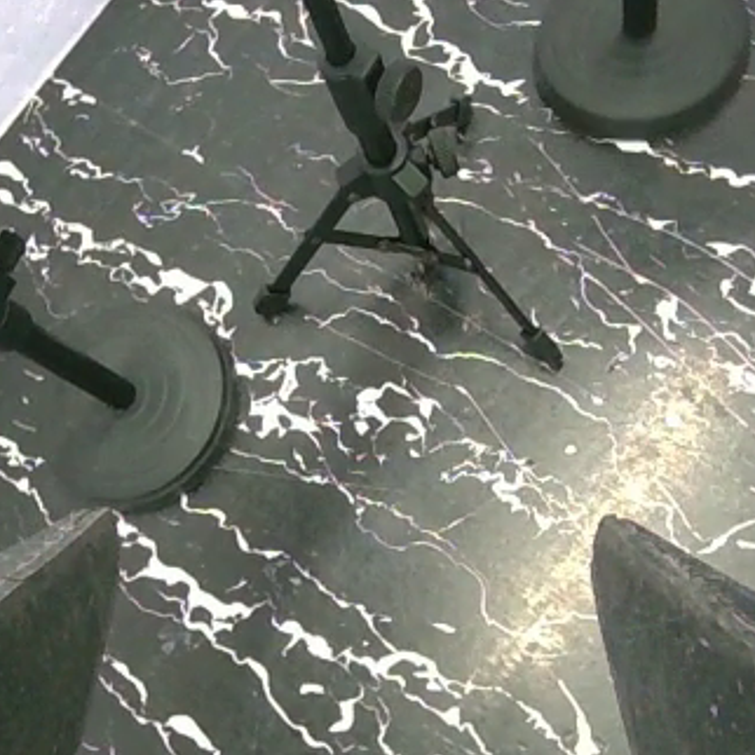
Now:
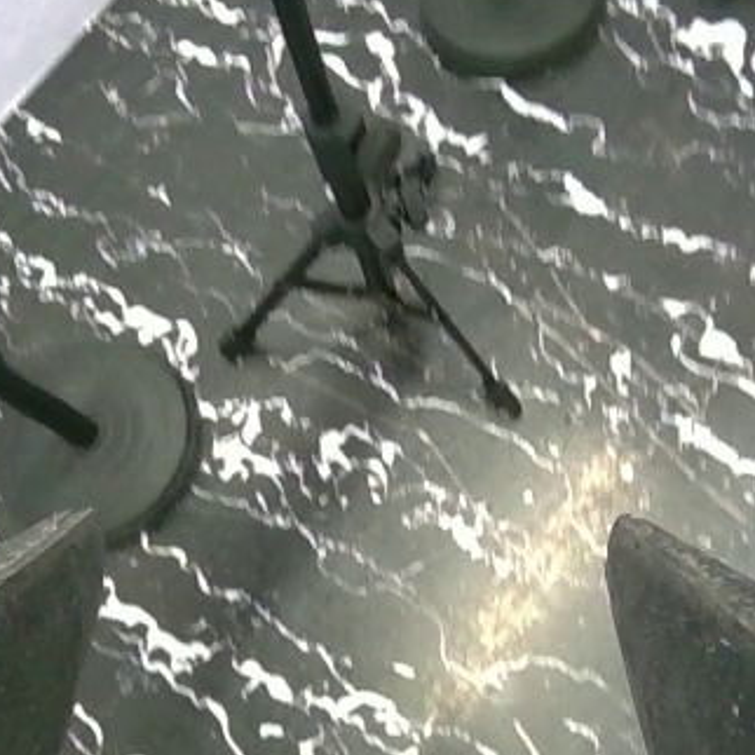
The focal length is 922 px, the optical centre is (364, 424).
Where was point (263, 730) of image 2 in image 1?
[304, 688]
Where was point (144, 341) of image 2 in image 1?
[180, 301]
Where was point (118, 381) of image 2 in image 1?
[154, 342]
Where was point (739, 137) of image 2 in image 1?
out of view
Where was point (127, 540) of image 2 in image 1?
[167, 500]
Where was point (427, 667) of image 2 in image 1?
[468, 624]
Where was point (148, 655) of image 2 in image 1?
[190, 614]
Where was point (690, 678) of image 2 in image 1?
on the gripper
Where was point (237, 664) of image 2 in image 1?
[278, 623]
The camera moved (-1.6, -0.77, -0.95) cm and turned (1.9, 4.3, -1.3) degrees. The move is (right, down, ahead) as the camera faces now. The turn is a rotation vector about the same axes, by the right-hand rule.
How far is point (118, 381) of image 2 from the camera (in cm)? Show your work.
In image 1: (154, 342)
Lens distortion: small
Corrected for the turn = (154, 342) rotated by (-1.9, -4.3, 1.3) degrees = (82, 366)
Shift in x = 82 - 118 = -36 px
Pixels from centre = 82 - 364 = -282 px
Depth = (focal length × move right - pixels from centre × move ahead) / shift = (922 × (-1.6) - (-282) × (-0.95)) / (-36) = (-1475.2 - 267.9) / (-36) = -1743.1 / (-36) = 48.4 cm
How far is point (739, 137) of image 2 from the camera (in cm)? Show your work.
In image 1: out of view, so can't triangulate
Depth by eye ≈ 49.5 cm
